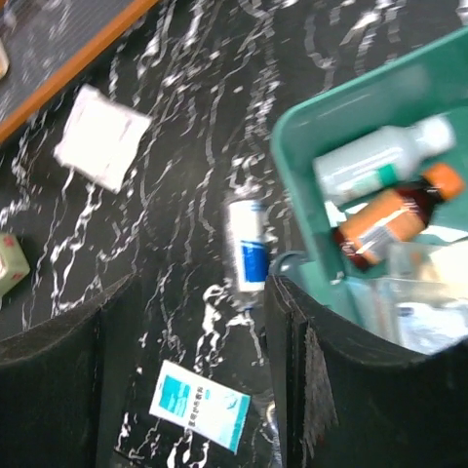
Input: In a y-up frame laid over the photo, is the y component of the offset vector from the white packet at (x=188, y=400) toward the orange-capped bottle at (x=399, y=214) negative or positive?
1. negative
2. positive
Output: 2
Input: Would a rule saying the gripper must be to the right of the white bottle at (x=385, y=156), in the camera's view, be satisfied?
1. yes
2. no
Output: 2
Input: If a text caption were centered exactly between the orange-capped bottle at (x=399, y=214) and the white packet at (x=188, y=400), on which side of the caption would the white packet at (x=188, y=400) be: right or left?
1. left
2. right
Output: 1
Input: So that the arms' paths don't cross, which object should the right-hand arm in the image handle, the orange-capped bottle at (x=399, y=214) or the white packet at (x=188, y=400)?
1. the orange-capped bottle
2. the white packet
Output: 1
